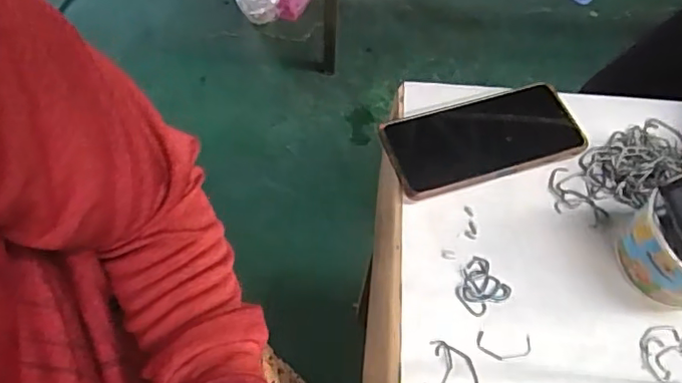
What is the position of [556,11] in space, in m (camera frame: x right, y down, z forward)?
(0.624, -0.522, 1.651)

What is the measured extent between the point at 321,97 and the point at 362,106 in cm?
11.9

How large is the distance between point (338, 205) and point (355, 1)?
2.247 ft

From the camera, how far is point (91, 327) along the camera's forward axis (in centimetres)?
31.0

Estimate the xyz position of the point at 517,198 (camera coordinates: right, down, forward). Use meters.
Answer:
(0.149, 0.006, 0.483)

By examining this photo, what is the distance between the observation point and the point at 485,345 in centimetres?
43.0

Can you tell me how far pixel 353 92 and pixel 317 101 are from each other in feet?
0.327

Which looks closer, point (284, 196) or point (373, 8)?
point (284, 196)

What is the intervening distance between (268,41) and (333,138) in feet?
1.226

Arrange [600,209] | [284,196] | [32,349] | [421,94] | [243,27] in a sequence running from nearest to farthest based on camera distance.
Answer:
[32,349], [600,209], [421,94], [284,196], [243,27]

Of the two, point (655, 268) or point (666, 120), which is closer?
point (655, 268)

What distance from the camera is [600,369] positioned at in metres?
0.426

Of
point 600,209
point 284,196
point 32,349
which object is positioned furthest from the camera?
point 284,196

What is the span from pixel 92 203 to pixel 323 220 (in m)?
1.111

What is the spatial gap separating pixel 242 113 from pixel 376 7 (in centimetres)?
52.6

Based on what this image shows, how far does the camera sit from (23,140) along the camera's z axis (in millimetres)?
199

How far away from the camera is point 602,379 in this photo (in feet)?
1.387

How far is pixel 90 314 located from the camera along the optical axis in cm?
31.2

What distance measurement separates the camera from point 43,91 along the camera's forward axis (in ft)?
0.668

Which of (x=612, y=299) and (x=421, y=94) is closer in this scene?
(x=612, y=299)

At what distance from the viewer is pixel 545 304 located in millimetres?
446

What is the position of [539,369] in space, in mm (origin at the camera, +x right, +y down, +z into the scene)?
(148, 133, 424)

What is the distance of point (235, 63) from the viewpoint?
1.600 m
